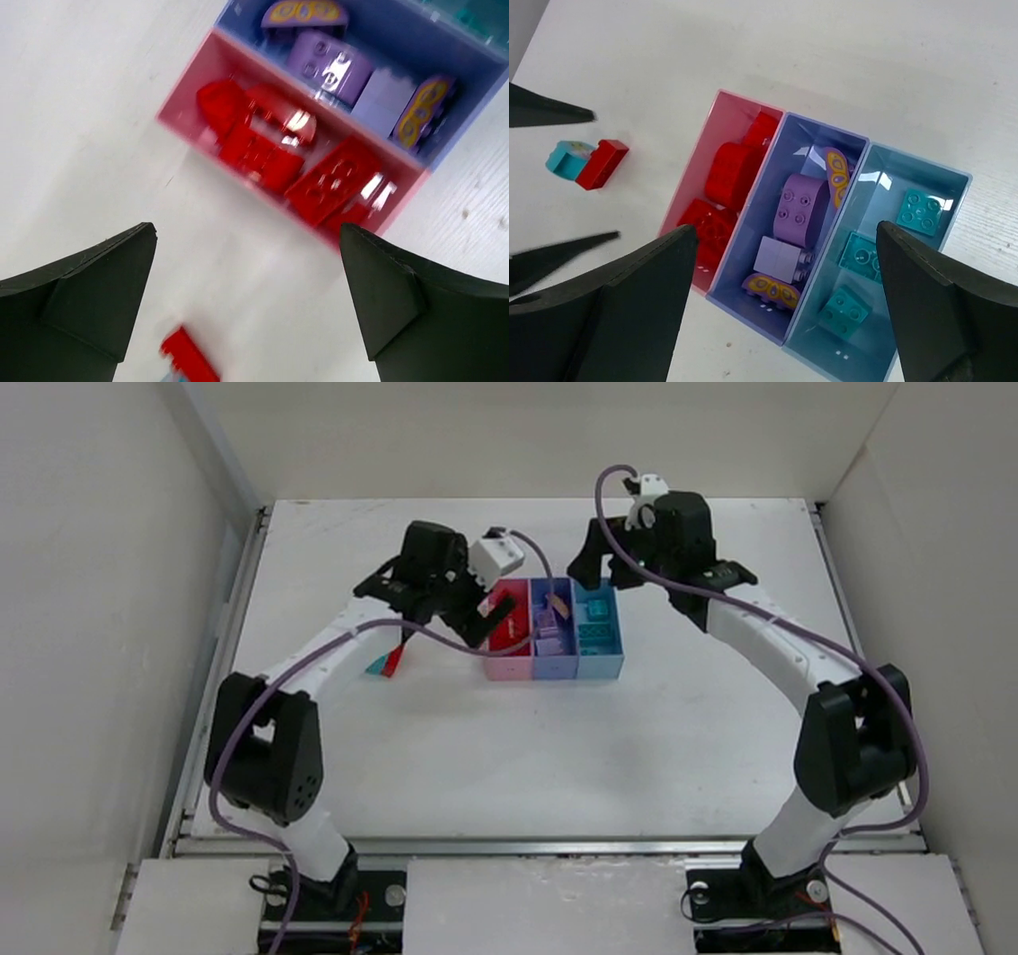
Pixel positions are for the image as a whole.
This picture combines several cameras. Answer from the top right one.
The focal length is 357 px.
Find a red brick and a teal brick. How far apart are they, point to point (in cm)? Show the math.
Red brick: at (602, 163), depth ≈ 41.3 cm
Teal brick: at (570, 158), depth ≈ 40.4 cm
Gap in the image plane ≈ 3.3 cm
Depth gap = 41.3 − 40.4 = 0.9 cm
Total distance = √(gap in the image plane² + depth gap²) = √(3.3² + 0.9²) = 3.4 cm
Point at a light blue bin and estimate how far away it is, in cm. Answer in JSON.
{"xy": [919, 167], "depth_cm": 26.5}
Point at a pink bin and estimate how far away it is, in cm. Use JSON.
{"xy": [746, 101], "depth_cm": 31.1}
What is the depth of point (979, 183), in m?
0.297
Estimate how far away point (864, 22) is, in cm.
35.8
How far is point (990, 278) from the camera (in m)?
0.086
